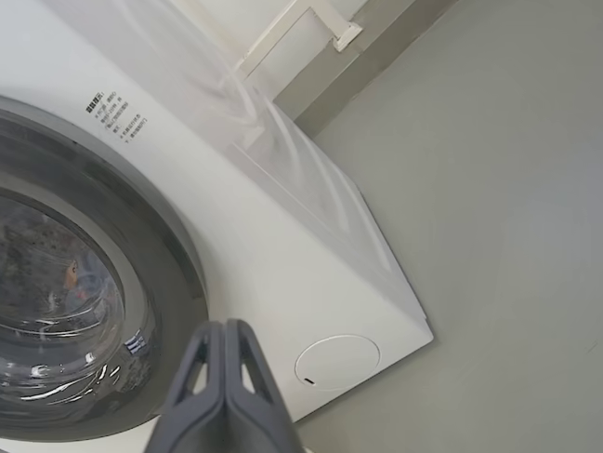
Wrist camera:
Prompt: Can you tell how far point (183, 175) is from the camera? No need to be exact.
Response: 0.39m

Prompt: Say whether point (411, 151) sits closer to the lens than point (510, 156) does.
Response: no

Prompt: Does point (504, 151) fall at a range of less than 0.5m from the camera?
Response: no

